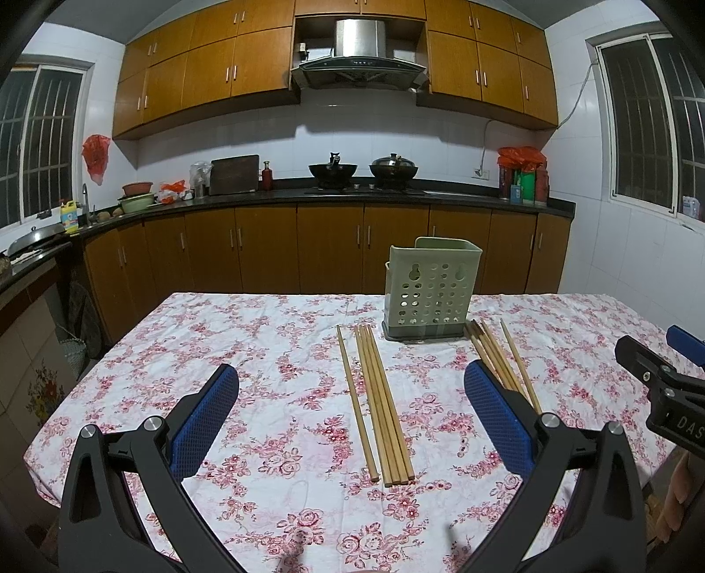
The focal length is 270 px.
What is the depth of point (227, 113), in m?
1.69
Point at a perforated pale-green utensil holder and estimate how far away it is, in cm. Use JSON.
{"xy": [432, 277], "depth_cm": 36.7}
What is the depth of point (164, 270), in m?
1.59
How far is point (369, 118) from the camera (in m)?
1.78
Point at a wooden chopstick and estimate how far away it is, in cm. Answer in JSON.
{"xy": [346, 365], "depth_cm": 34.8}
